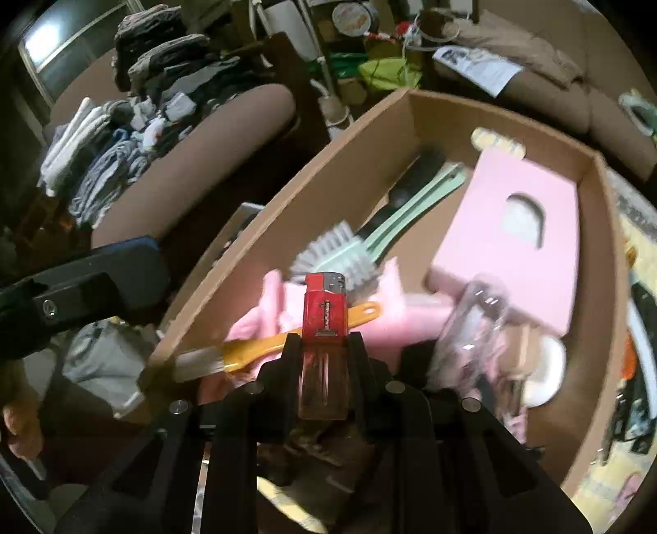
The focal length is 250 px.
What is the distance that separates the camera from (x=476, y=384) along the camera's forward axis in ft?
0.375

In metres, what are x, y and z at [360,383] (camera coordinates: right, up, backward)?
(0.013, -0.039, -0.081)

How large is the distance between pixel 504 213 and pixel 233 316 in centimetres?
21.9

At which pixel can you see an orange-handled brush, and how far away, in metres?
(254, 349), 0.129 metres

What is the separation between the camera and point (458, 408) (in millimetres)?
65

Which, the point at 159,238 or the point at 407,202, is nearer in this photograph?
the point at 407,202

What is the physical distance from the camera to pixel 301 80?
579 millimetres

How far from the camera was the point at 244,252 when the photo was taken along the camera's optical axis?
147 millimetres

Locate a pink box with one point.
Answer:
(513, 234)

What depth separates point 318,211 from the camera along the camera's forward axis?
18.3cm

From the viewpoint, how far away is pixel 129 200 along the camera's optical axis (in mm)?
467

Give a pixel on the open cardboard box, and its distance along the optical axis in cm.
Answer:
[329, 173], 17.5 cm

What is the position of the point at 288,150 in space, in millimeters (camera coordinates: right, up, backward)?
(-100, 362, -682)

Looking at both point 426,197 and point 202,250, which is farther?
point 202,250

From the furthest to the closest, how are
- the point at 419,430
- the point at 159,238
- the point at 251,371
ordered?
the point at 159,238 > the point at 251,371 > the point at 419,430

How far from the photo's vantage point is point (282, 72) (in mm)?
551

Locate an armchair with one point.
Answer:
(229, 136)

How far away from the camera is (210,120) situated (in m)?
0.533

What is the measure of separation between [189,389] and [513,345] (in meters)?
0.199

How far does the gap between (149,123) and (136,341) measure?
0.599 meters

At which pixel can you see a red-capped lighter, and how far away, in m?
(324, 312), 0.129 m

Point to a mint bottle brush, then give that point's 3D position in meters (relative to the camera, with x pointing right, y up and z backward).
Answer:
[341, 255], at (0.014, 0.013, -0.182)
